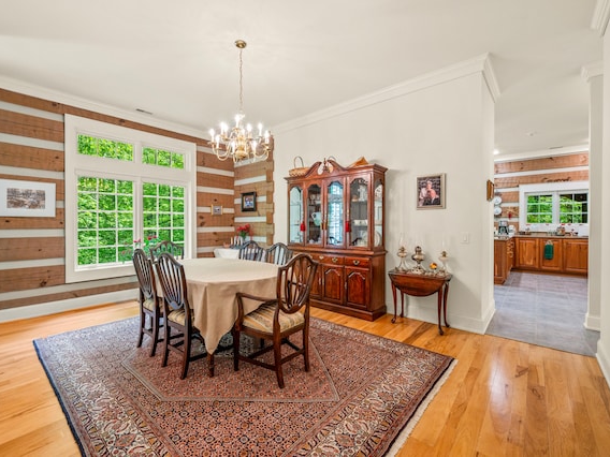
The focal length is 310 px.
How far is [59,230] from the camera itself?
418 cm

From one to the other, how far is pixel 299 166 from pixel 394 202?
1840 mm

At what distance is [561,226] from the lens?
7.35m

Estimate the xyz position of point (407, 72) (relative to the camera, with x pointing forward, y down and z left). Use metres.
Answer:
(3.62, -1.85, -1.21)

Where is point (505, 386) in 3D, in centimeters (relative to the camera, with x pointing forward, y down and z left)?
(232, 120, -152)

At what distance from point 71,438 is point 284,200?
4145 mm

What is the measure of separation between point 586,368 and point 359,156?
10.8 ft

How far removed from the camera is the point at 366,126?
14.1 ft

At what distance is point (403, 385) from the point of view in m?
2.31

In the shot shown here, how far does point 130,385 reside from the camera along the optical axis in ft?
7.54

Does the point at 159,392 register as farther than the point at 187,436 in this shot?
Yes

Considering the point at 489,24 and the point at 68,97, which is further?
the point at 68,97

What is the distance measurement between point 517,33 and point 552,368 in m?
3.03

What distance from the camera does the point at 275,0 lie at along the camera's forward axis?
2431 millimetres

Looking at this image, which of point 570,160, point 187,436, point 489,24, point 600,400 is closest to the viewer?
point 187,436

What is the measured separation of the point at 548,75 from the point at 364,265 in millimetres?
3170

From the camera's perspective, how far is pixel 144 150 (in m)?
5.11

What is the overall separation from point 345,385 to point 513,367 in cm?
152

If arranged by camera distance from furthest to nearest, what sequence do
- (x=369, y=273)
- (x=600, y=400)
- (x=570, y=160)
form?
(x=570, y=160) > (x=369, y=273) > (x=600, y=400)

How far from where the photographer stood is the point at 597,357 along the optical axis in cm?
275

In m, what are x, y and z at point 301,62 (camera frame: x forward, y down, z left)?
(3.37, -1.83, 0.04)

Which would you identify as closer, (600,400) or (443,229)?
(600,400)

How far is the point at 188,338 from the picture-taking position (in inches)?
94.7
